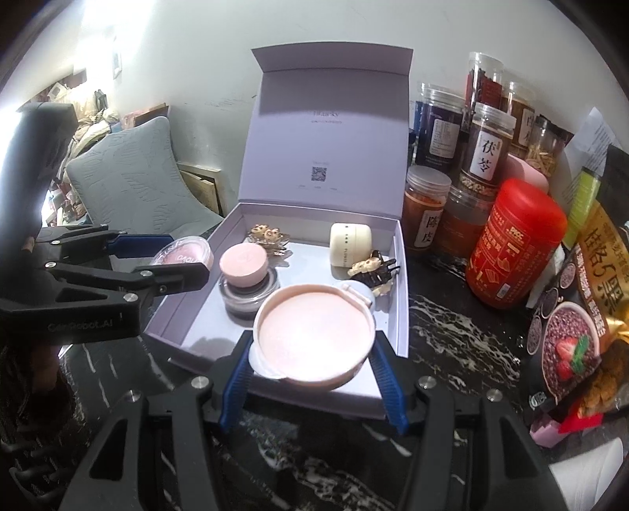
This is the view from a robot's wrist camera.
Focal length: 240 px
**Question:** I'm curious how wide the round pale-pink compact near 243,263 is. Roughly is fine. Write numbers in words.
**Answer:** forty-nine millimetres

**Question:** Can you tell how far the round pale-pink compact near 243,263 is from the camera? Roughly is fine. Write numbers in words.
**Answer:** two hundred thirty-eight millimetres

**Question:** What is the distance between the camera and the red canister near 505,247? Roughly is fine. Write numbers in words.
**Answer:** two hundred five millimetres

